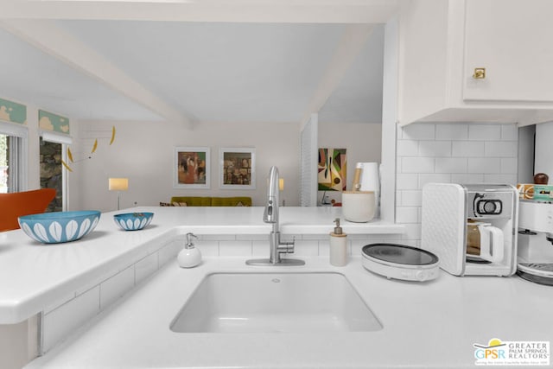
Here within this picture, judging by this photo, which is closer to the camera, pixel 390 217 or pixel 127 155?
pixel 390 217

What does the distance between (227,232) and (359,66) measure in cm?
221

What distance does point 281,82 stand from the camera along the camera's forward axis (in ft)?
11.1

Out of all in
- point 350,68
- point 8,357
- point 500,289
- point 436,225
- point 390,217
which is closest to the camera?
point 8,357

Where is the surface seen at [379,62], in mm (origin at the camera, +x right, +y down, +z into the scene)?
(947, -1118, 2471)

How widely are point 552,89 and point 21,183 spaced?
5.99 m

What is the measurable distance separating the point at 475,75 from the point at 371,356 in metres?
0.86

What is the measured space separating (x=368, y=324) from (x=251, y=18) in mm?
1330

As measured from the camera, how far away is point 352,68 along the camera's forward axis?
261cm

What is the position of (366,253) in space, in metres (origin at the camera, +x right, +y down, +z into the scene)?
(0.32, 0.25, 0.96)

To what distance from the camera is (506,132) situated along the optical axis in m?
1.16

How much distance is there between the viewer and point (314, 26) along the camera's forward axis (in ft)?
7.08

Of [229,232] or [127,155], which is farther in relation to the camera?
[127,155]

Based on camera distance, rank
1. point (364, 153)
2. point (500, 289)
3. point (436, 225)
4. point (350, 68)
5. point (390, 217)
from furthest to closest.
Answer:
point (364, 153), point (350, 68), point (390, 217), point (436, 225), point (500, 289)

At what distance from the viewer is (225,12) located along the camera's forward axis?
1211mm

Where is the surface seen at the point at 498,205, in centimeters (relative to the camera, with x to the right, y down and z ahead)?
(74, 7, 90)

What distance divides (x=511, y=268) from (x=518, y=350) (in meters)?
0.49

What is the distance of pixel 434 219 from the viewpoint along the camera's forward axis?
102cm

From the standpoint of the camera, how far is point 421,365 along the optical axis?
0.49 meters

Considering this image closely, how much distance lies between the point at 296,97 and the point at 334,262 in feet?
10.9

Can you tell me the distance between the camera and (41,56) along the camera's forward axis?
2.71 metres

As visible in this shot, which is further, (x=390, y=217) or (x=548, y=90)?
(x=390, y=217)

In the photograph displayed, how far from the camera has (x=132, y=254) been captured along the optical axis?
2.46 ft
